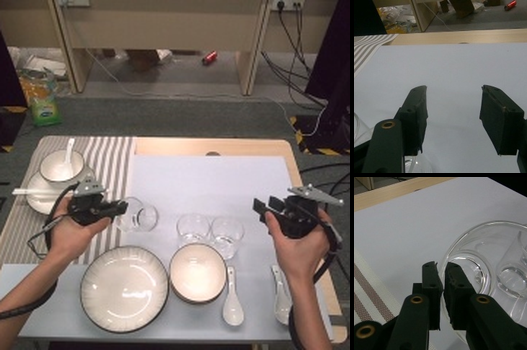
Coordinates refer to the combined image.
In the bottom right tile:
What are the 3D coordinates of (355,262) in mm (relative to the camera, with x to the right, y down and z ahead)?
(-132, -2, 232)

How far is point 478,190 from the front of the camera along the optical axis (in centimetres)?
43.3

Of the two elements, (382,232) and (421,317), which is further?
(382,232)

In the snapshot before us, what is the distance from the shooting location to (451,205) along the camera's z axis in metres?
0.370

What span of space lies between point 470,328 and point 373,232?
0.259 meters

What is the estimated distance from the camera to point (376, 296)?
206 millimetres

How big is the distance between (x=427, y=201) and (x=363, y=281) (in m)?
0.241

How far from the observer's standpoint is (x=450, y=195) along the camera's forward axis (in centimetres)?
39.8

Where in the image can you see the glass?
(476, 238)

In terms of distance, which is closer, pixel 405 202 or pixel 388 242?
pixel 388 242

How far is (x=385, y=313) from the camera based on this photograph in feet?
0.636

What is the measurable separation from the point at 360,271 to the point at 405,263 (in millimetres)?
69

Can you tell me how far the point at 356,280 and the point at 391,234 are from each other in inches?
4.22

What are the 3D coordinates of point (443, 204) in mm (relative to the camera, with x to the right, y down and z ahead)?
(5, -140, 369)

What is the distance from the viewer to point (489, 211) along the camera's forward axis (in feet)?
1.239

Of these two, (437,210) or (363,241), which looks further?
(437,210)

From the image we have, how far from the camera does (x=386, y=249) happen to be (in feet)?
0.848

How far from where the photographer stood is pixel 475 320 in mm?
67
